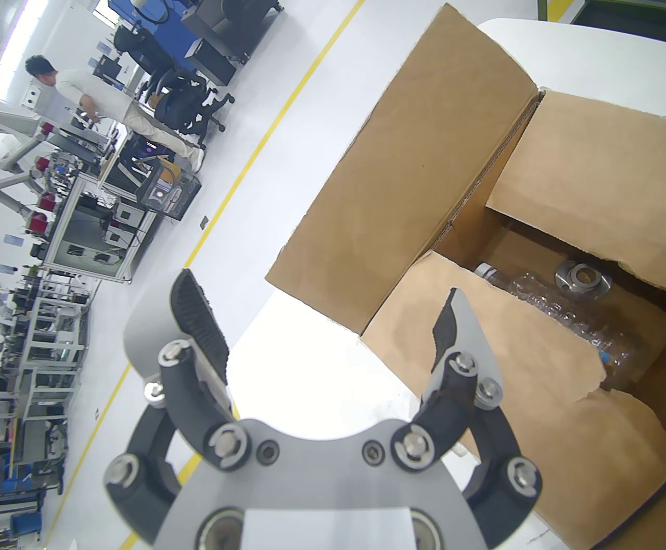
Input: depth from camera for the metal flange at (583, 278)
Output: 0.28 m
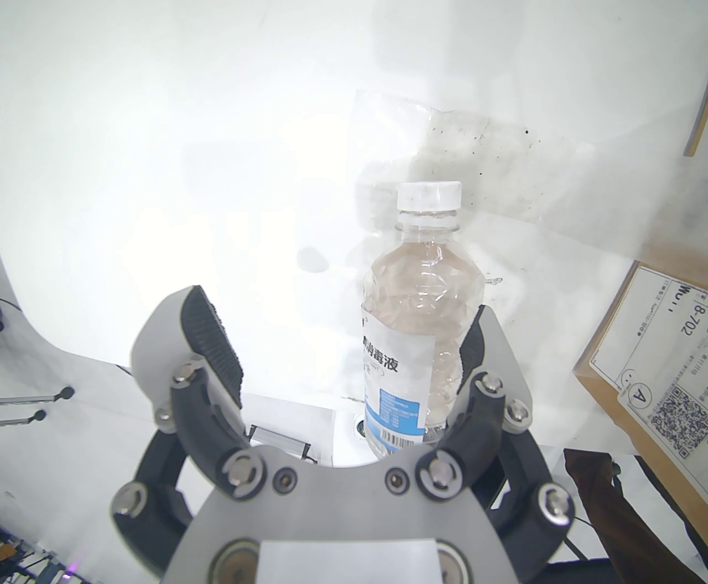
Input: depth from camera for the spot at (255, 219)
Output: 0.17 m
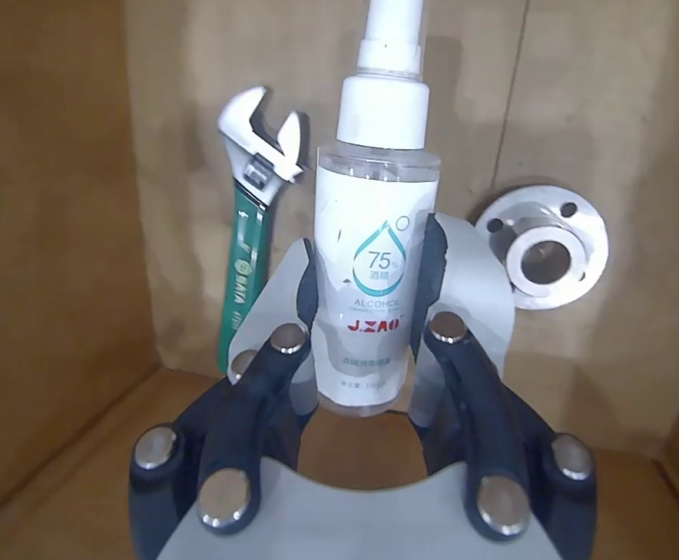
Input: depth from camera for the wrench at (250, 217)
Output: 0.19 m
